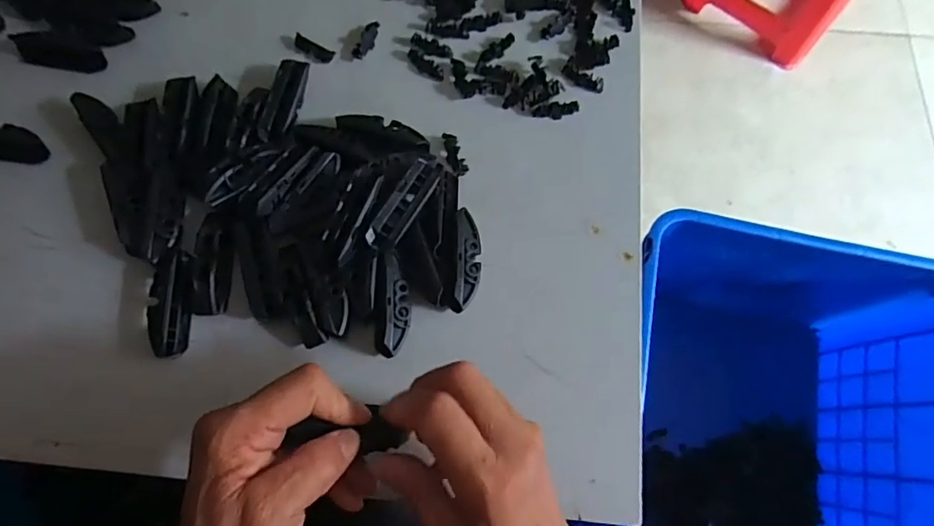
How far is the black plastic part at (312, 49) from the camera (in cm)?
42.6
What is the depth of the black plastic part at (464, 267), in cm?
36.6
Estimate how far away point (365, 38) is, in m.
0.424
